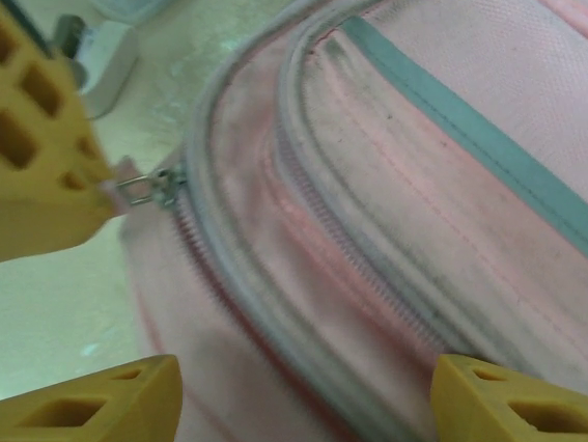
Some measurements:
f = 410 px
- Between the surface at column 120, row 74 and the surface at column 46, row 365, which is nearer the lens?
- the surface at column 46, row 365
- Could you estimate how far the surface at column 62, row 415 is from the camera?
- 7.4 cm
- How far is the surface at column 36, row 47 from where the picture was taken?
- 9.3 cm
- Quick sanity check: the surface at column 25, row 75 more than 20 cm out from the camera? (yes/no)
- no
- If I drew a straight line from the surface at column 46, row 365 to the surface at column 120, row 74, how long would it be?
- 17.5 cm
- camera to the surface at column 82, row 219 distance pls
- 8.9 cm
